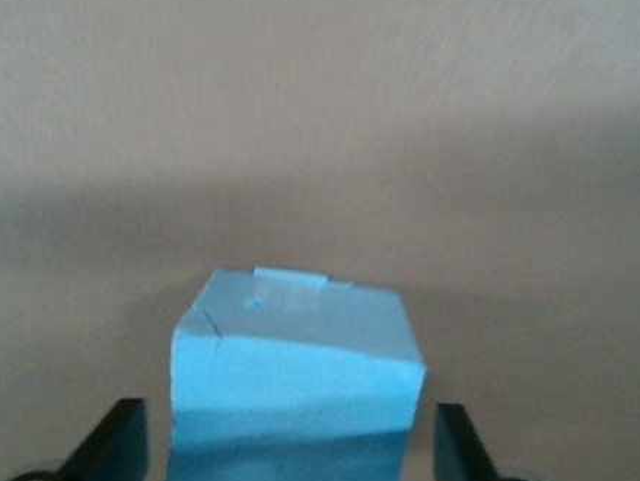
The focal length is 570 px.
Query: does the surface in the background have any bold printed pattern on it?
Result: no, it's a plain greyish-brown with just some soft shadows across it.
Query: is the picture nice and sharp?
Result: no, it's fairly soft and grainy.
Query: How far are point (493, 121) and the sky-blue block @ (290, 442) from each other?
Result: About 10.5 centimetres, straight-line.
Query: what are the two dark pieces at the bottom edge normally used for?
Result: they look like gripper fingers, which are used for grasping and holding things.
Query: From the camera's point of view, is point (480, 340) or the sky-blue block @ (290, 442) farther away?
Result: Farther: point (480, 340)
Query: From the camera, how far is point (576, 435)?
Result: The depth is 18.6 centimetres.
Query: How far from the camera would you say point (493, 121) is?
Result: Its depth is about 16.5 centimetres.
